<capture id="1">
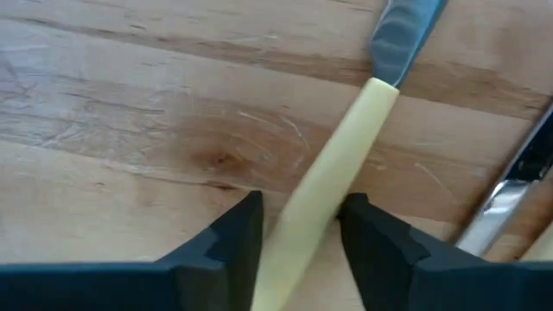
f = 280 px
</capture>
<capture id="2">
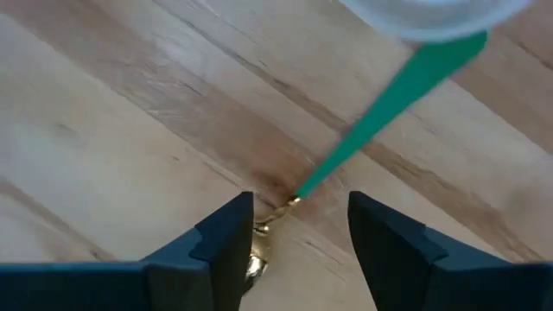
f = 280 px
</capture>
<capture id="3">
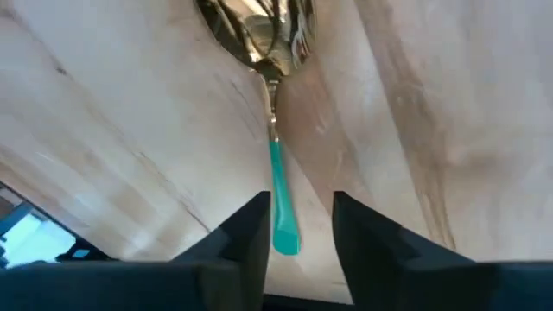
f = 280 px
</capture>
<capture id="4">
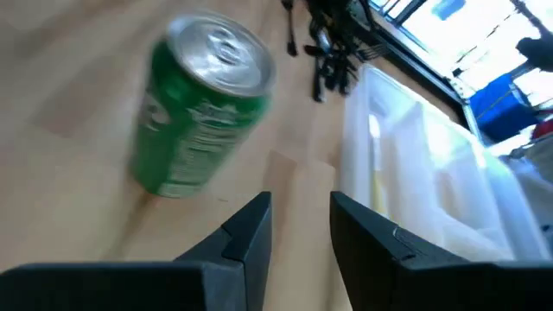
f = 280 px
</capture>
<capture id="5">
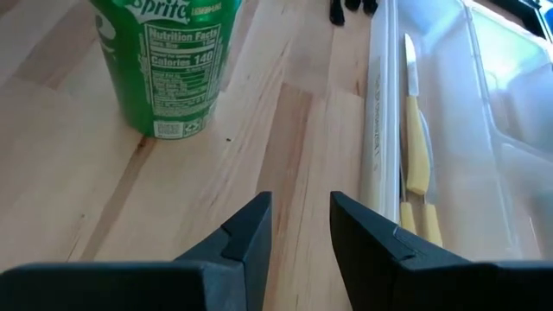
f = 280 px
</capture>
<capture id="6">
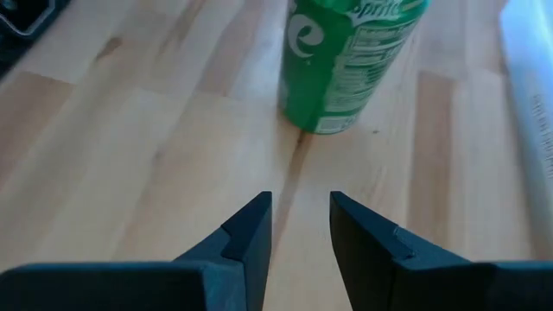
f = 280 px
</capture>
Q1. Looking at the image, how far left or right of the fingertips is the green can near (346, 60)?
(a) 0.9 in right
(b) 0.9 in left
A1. a

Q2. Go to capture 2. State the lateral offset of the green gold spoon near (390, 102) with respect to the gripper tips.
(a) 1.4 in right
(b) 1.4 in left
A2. a

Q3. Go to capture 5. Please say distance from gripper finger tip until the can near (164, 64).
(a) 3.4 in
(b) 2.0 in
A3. a

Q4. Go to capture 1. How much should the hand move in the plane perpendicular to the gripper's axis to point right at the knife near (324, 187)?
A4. 0.2 in right and 0.5 in up

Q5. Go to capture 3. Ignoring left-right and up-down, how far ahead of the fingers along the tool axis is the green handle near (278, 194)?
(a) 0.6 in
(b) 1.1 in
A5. b

